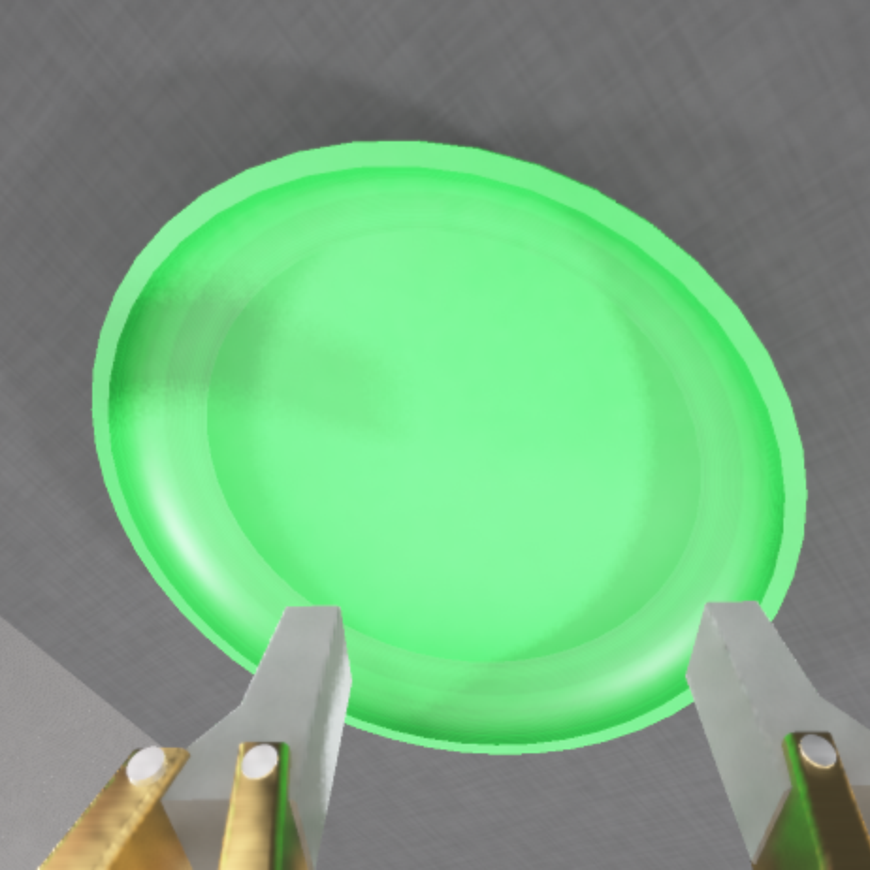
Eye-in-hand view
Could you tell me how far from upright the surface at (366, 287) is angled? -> 90°
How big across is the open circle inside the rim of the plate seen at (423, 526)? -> 7 inches
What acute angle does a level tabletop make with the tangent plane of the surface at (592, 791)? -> 0°
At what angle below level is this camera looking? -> 57°
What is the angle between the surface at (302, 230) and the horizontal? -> 32°
